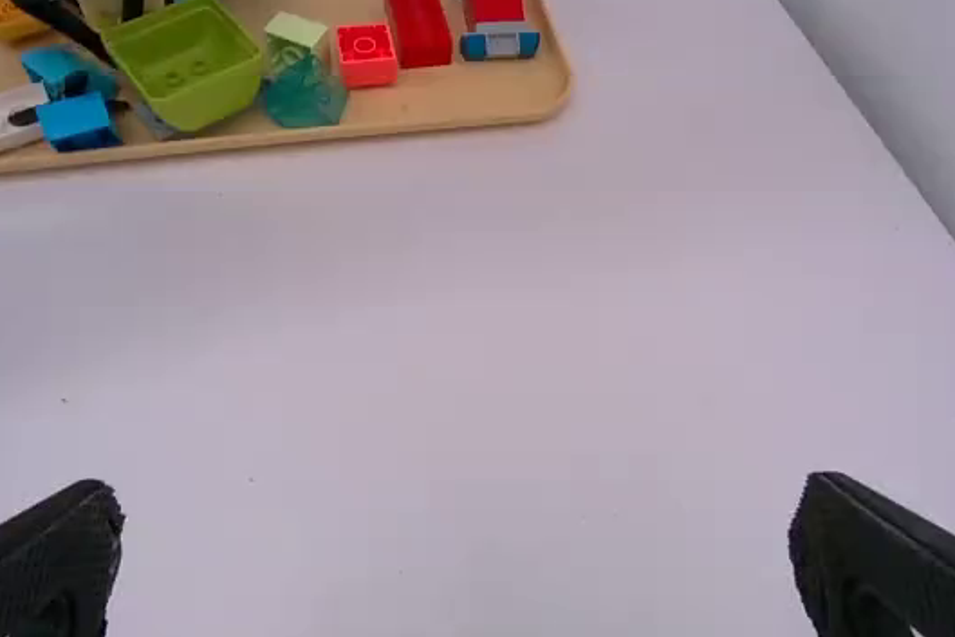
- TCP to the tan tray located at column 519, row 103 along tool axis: 35 cm
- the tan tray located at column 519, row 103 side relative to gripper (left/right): right
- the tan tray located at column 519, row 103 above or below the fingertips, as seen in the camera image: above
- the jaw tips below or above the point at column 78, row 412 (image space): below
